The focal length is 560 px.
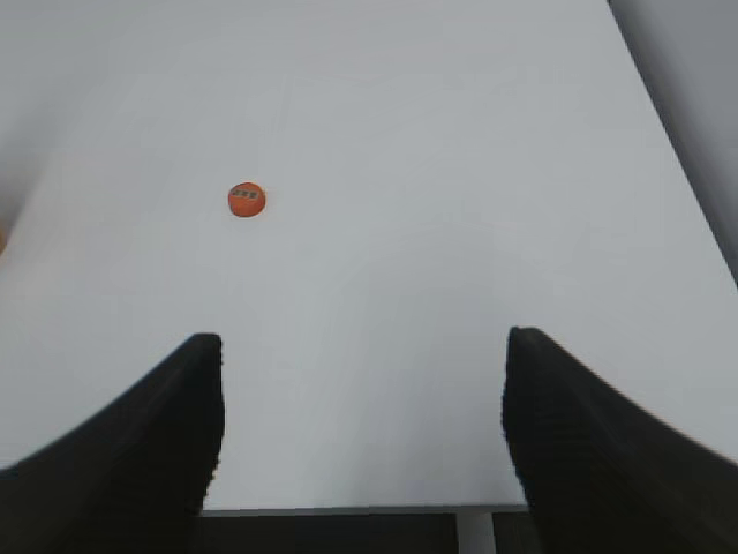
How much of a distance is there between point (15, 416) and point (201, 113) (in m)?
0.30

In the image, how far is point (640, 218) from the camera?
1.474 feet

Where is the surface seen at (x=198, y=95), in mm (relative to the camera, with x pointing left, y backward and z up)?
(168, -552, 156)

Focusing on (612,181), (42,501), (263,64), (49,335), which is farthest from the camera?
(263,64)

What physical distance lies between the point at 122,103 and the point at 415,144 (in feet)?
0.94

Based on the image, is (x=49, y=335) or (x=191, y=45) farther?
(x=191, y=45)

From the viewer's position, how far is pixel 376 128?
0.52m

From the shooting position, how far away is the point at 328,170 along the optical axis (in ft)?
1.60

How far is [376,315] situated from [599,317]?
0.510 ft

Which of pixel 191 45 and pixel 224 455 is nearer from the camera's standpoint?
pixel 224 455

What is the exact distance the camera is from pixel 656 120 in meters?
0.52

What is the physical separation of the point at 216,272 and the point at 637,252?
318mm

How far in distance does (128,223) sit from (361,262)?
7.57 inches

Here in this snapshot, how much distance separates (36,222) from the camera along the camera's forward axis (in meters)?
0.46

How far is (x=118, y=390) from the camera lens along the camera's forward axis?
0.37m

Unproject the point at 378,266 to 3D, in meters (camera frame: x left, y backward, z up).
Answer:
(-0.005, -0.427, -0.008)

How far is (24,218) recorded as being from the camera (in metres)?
0.46

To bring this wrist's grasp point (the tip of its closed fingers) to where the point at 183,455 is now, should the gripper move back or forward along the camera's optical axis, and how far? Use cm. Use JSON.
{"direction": "back", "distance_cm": 2.4}

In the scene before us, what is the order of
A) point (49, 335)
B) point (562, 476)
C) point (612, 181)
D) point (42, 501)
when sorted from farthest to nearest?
point (612, 181) > point (49, 335) > point (562, 476) > point (42, 501)

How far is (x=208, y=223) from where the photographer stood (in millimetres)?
455

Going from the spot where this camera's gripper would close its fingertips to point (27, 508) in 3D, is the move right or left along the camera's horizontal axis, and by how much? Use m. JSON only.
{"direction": "left", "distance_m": 0.037}

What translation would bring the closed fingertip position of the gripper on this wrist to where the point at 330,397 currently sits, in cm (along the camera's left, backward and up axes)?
(2.6, -24.6, -6.6)

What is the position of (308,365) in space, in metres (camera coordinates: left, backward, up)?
(0.042, -0.380, -0.074)

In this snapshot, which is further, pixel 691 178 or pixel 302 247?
pixel 691 178

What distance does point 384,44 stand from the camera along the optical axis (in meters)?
0.60

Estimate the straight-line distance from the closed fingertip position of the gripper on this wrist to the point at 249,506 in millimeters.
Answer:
249

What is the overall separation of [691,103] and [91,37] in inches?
23.81
